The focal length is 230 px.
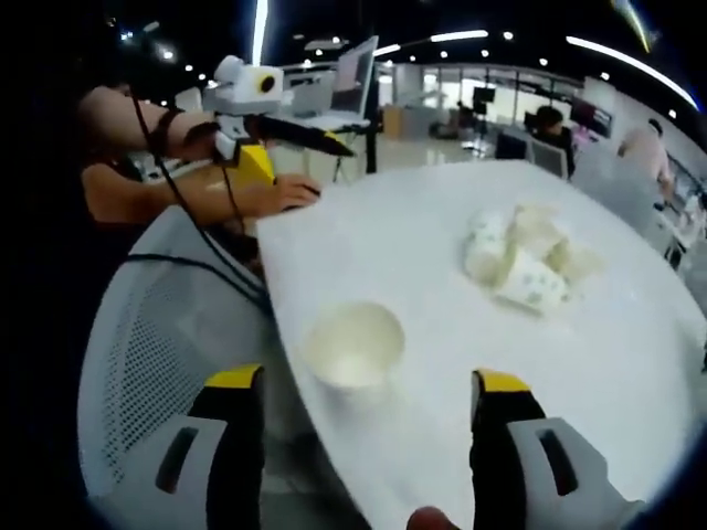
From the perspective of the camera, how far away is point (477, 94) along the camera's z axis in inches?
120.94

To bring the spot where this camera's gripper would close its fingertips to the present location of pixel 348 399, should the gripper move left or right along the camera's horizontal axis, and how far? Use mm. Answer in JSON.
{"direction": "left", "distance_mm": 25}

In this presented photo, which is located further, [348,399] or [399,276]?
[399,276]

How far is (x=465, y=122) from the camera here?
399.9 centimetres

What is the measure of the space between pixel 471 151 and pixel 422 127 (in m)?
1.18

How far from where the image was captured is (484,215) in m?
0.31

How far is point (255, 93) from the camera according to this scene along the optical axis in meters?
0.18

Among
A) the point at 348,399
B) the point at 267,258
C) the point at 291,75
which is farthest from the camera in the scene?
the point at 291,75

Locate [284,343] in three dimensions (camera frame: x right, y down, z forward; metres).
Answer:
(-0.087, 0.083, 0.237)

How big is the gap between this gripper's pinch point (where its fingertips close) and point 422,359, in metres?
0.11

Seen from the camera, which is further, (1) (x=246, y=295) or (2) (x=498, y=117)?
(2) (x=498, y=117)

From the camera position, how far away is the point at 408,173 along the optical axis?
0.62 metres

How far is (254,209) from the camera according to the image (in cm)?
44.1

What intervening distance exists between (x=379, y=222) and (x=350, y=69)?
1.687ft

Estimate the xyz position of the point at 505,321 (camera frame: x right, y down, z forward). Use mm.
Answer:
(172, 65, 243)

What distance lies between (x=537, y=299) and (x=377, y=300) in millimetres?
200

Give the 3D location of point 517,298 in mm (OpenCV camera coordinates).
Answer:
(185, 36, 237)

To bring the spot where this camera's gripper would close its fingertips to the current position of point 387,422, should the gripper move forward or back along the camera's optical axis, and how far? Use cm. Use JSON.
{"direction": "forward", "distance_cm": 4.4}

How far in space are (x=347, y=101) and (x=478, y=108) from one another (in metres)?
4.40

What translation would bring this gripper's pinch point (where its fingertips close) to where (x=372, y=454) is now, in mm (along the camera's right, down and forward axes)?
(-4, 99, 22)

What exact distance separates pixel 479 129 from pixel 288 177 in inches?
197.97

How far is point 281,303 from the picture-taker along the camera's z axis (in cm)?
28.1

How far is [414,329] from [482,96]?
4750 millimetres

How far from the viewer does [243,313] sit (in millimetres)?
240

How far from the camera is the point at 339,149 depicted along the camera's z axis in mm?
276

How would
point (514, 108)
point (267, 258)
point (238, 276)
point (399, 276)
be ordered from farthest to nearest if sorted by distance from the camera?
1. point (514, 108)
2. point (267, 258)
3. point (399, 276)
4. point (238, 276)
